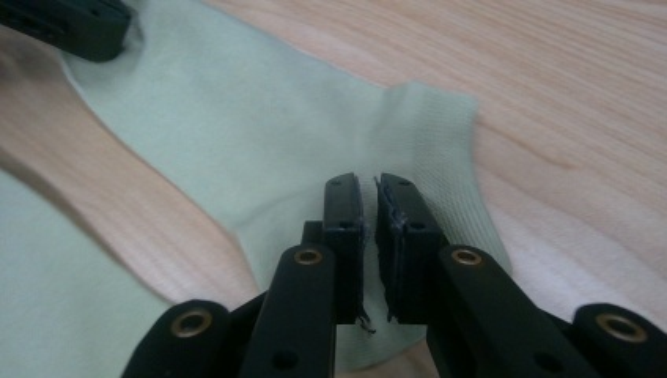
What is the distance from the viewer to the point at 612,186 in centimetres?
11.4

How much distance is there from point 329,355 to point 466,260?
37 millimetres

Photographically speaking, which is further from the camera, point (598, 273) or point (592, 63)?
point (592, 63)

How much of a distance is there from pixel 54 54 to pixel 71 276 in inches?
4.50

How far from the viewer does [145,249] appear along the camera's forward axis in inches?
4.57

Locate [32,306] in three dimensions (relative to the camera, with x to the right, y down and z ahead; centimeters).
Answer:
(-8.2, 3.2, 9.2)

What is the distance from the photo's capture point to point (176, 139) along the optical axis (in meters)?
0.114

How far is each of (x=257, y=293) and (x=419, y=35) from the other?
0.120 m

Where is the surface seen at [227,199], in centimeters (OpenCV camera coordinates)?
(-3.1, 0.3, 10.1)

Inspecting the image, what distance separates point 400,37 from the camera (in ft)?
0.470

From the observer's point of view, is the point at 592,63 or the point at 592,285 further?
the point at 592,63

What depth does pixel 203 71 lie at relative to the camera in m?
0.125

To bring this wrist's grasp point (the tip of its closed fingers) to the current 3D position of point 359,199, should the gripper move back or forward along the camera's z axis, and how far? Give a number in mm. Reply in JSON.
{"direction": "back", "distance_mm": 25}

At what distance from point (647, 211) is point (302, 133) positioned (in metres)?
0.115

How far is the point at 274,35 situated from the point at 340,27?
29mm

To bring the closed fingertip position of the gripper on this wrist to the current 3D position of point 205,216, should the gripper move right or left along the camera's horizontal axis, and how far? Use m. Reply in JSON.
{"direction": "left", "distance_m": 0.049}

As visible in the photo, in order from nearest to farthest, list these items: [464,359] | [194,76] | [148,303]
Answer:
1. [464,359]
2. [148,303]
3. [194,76]

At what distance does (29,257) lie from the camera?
0.098 meters

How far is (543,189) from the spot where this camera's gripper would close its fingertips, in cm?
6.3

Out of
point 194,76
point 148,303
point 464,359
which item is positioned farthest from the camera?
point 194,76

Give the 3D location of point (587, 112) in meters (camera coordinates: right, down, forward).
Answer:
(0.094, -0.028, 0.125)

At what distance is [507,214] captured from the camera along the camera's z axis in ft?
0.370

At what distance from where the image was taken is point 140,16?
0.141 meters

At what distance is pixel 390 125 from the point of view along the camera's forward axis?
107 mm

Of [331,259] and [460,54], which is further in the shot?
[460,54]

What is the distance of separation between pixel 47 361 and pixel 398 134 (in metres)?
0.112

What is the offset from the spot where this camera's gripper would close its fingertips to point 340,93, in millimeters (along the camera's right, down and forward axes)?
(-6, -39, 5)
